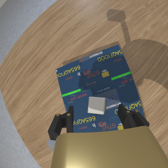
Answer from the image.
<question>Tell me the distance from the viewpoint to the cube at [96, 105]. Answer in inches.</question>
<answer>7.2 in.</answer>
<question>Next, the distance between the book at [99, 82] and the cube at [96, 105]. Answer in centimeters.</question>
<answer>5.5 cm.</answer>
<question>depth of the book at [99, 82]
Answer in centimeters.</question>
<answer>21.7 cm.</answer>
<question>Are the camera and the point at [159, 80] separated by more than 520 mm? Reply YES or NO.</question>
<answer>NO.</answer>
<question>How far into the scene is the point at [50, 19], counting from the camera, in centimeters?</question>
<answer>32.9 cm.</answer>
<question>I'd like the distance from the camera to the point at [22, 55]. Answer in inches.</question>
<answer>13.6 in.</answer>
